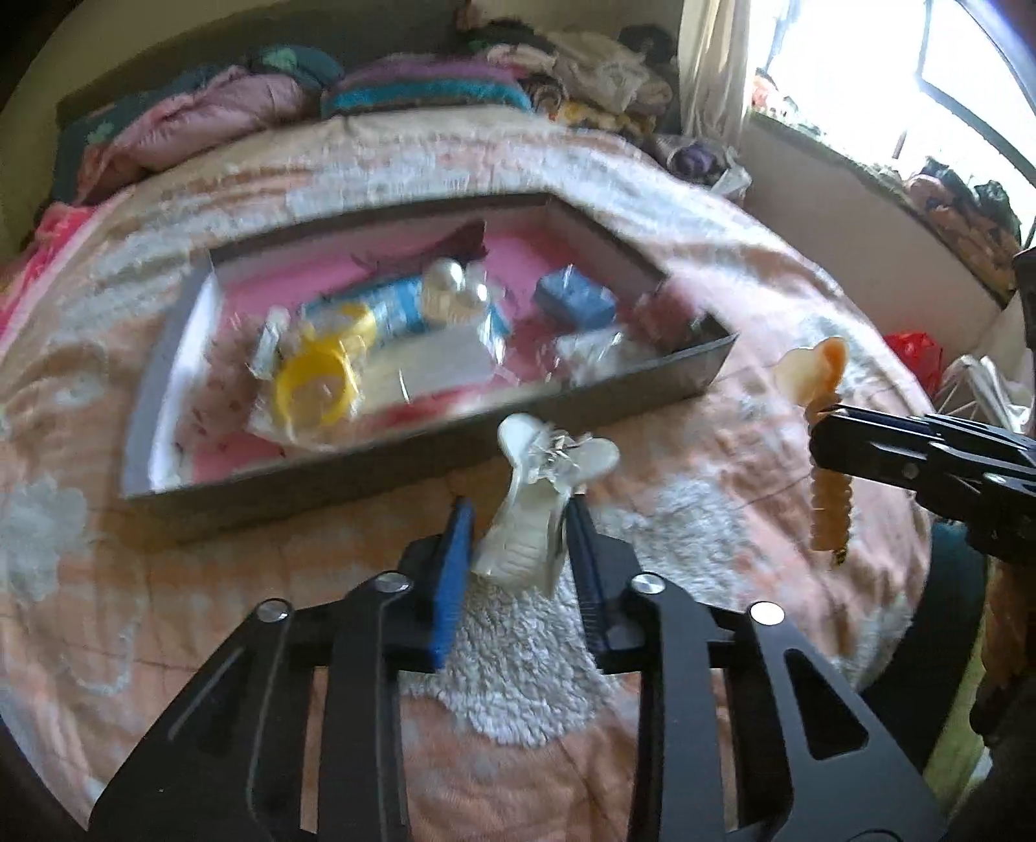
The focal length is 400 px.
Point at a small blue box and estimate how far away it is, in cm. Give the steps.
Pixel: (566, 293)
Edges: (542, 277), (609, 323)
Apparent size = sqrt((609 - 542)^2 + (323 - 277)^2) = 81 px
Real size ≈ 4.7 cm
Depth = focal length * real size / apparent size = 400 * 4.7 / 81 = 23.2 cm
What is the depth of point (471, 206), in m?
0.303
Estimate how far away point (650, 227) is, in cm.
37.1
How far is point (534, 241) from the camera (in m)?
0.312
